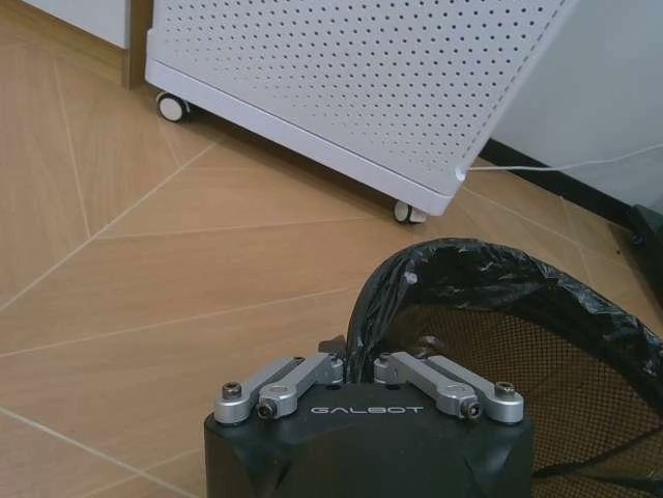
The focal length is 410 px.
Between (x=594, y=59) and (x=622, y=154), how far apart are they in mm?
259

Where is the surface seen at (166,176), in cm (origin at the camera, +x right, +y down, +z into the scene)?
(-25.7, -12.2, 62.5)

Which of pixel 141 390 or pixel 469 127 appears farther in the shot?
pixel 469 127

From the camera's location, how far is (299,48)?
1.947 feet

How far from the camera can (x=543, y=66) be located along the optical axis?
3.214 feet

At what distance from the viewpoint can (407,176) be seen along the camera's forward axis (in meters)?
0.668

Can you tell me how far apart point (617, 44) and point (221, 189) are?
945mm

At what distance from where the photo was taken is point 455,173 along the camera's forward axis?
2.131ft

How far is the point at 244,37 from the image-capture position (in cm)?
60.5

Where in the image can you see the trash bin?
[518,343]

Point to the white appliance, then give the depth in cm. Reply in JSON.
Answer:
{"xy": [363, 84], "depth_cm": 60.1}

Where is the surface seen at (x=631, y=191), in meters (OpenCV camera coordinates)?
(0.807, -0.175, 1.094)

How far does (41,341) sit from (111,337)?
6.0 centimetres

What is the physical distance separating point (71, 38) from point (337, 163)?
543 millimetres

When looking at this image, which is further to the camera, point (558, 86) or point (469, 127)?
point (558, 86)

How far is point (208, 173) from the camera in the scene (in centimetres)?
66.4

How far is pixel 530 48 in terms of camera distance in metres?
0.524

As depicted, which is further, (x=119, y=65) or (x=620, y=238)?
(x=620, y=238)

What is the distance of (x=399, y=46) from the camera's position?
21.96 inches
